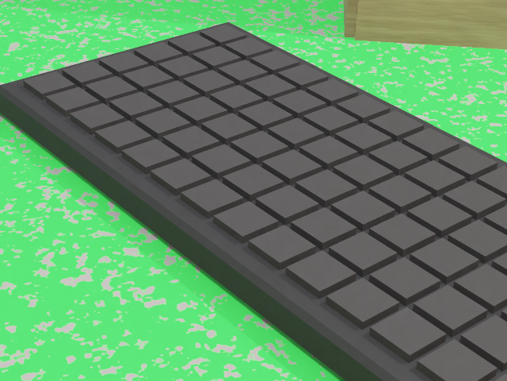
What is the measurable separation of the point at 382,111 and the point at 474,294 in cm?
12.6

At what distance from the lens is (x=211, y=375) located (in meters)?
0.309

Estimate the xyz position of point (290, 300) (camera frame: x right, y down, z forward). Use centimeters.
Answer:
(1.1, 3.4, 32.0)

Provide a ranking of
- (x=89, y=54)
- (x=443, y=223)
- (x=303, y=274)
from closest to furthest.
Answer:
(x=303, y=274), (x=443, y=223), (x=89, y=54)

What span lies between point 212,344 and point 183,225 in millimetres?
51

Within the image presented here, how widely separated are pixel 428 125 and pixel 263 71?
0.260 feet

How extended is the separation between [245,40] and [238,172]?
124 mm

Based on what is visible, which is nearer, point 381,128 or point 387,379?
point 387,379

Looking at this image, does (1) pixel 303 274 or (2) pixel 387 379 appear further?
(1) pixel 303 274

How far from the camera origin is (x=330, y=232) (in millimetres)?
347

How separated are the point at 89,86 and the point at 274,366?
0.573ft

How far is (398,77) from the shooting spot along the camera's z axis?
0.497 metres

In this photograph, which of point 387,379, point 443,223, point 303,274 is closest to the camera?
point 387,379

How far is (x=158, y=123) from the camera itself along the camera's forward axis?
0.411m

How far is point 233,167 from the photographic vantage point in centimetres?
38.3

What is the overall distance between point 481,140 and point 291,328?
164 mm

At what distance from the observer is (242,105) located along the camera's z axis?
1.403ft

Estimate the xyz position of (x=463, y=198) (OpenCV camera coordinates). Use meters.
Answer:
(0.076, 0.003, 0.370)

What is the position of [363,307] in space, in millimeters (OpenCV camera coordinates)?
(33, 36, 313)

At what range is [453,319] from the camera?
0.310 metres

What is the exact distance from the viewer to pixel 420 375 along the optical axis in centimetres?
29.2

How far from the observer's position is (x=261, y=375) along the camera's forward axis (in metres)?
0.310
